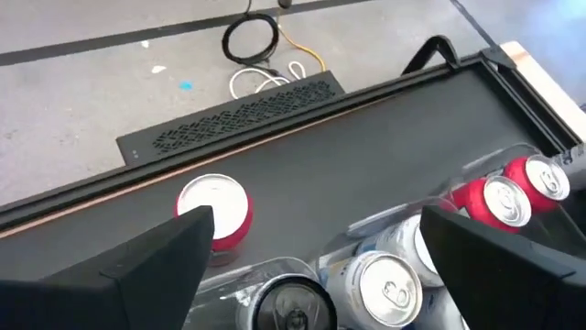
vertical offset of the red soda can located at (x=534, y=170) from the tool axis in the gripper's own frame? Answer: 6.1 centimeters down.
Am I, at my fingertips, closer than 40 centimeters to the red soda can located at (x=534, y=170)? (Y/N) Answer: Y.
